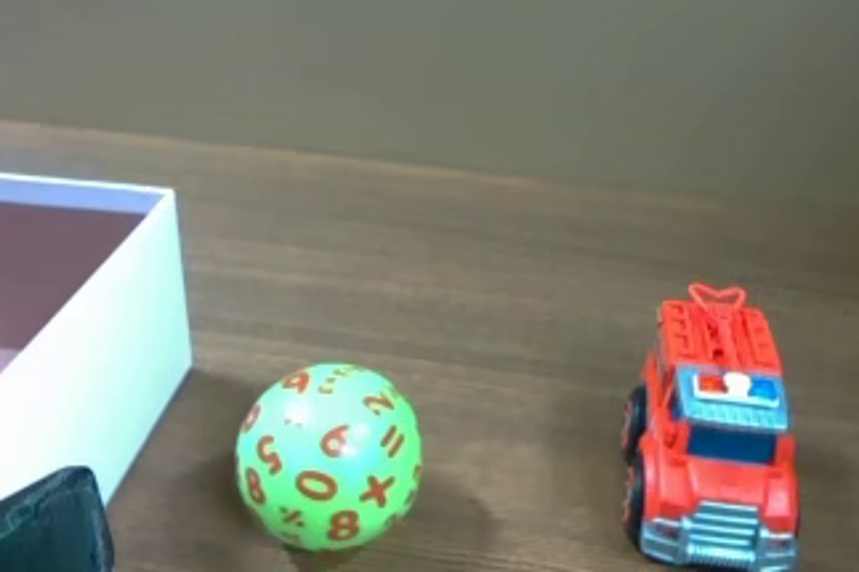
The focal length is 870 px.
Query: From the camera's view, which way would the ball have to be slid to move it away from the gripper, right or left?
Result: left
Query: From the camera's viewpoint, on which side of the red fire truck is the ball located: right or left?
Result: left
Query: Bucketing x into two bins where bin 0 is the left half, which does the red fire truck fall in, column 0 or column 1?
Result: column 1
